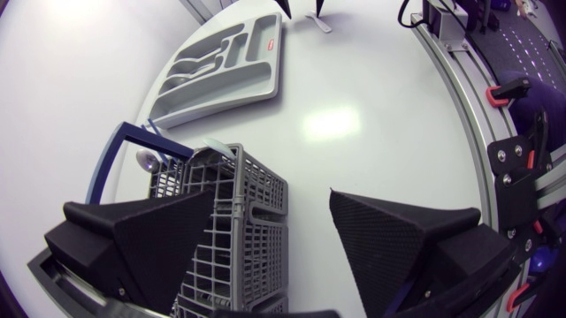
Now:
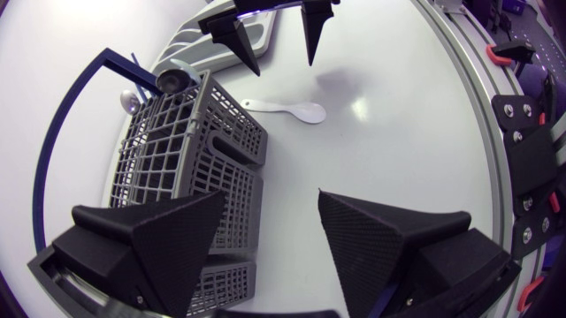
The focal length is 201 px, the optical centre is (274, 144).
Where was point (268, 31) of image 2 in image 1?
[276, 72]
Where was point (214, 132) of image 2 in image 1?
[252, 204]
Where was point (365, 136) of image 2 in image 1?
[377, 184]
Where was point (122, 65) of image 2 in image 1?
[144, 139]
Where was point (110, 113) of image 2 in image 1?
hidden
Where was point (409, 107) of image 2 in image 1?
[415, 154]
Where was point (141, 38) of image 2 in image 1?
[136, 64]
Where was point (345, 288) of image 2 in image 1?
on the gripper
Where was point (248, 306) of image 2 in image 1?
out of view
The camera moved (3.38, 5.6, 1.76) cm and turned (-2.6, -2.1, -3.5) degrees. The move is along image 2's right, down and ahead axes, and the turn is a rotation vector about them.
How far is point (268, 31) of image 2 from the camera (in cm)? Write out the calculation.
In image 1: (276, 72)
Lens distortion: too large to triangulate
Estimated depth ≈ 31.1 cm
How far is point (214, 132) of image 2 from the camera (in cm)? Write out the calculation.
In image 1: (252, 204)
Lens distortion: small
Without the rotation = (252, 204) rotated by (2.6, 2.1, 3.5) degrees = (256, 193)
Parallax in y = 193 − 132 = 61 px
Pixels from centre = 193 − 144 = 49 px
Depth = (focal length × move down − pixels from centre × move ahead) / parallax = (201 × 5.6 − 49 × 1.76) / 61 = (1125.6 − 86.24) / 61 = 1039.36 / 61 = 17.0 cm
